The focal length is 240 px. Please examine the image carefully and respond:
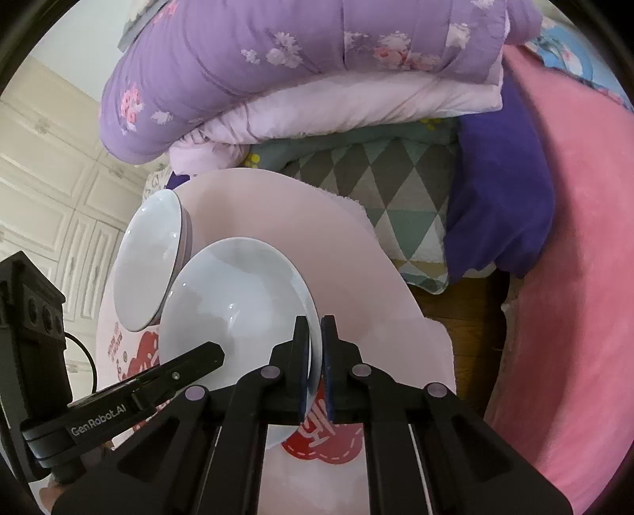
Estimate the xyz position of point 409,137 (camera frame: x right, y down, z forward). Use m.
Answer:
(0.236, -0.295, 0.497)

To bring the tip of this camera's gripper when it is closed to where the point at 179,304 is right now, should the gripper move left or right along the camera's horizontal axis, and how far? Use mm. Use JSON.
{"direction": "left", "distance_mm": 90}

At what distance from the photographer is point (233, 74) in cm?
26.8

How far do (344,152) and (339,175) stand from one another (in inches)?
2.99

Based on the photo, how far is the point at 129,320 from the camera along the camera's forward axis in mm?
166

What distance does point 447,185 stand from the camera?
446 millimetres

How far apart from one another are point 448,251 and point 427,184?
161 millimetres

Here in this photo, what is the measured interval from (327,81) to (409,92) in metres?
0.14

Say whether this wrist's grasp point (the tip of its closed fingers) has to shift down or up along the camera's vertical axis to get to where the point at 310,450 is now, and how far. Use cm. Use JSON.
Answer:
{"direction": "down", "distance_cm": 9.7}

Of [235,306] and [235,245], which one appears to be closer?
[235,245]

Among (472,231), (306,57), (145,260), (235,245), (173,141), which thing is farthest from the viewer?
(173,141)

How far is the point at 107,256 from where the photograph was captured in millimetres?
1388

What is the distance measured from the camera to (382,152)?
544 mm

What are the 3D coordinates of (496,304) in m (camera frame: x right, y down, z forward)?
(0.564, 0.133, 0.576)

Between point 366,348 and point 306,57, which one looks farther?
point 306,57

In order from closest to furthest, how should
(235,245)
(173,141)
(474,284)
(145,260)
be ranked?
(235,245)
(145,260)
(173,141)
(474,284)

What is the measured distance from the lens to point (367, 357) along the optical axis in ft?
0.46

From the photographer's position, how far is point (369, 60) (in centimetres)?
23.8

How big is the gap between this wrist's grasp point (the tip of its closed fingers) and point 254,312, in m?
0.05

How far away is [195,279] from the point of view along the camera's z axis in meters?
0.15

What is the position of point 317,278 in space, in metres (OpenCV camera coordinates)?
(0.005, 0.013, 0.171)

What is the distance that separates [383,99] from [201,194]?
32.6cm

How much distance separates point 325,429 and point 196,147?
0.61 meters

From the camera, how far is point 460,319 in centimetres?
63.2

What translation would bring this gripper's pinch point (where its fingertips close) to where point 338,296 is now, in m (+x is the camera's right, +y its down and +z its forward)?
(0.017, -0.012, 0.031)

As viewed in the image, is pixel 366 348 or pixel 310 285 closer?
pixel 366 348

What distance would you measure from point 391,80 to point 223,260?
0.38 metres
